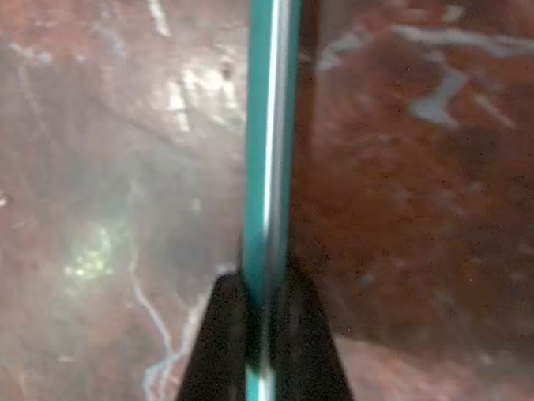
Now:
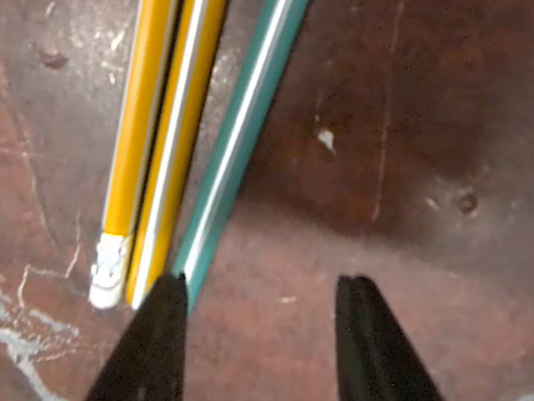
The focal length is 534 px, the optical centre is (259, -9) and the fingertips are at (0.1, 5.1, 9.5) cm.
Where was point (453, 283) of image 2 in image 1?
[45, 273]
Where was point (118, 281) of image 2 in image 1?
out of view
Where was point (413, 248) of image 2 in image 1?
out of view
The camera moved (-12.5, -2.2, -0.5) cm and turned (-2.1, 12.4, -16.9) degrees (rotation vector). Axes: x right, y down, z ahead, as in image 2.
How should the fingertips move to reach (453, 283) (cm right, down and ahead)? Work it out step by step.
In image 1: (45, 273)
Lens distortion: small
Corrected for the turn = (45, 273) rotated by (2.1, -12.4, 16.9) degrees = (-181, 185)
Parallax in x = -181 − 453 = -634 px
Pixels from centre = -181 − 259 = -440 px
Depth = (focal length × move right − pixels from centre × move ahead) / parallax = (534 × (-12.5) − (-440) × (-0.5)) / (-634) = (-6675 − 220) / (-634) = -6895 / (-634) = 10.9 cm
Right of the camera ≈ 4.0 cm
Down from the camera ≈ 5.6 cm
From the fingertips = (right, down, depth) − fingertips = (4.0, 5.6, 10.9) − (0.1, 5.1, 9.5) = (3.9, 0.5, 1.4) cm
Between the fingers? maybe
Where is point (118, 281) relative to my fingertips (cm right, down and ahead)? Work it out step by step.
In image 1: out of view, so can't triangulate
Estimated depth ≈ 11.5 cm
Right of the camera ≈ -3.0 cm
Down from the camera ≈ 5.8 cm
From the fingertips = (right, down, depth) − fingertips = (-3.0, 5.8, 11.5) − (0.1, 5.1, 9.5) = (-3.1, 0.7, 2.0) cm
Between the fingers? maybe
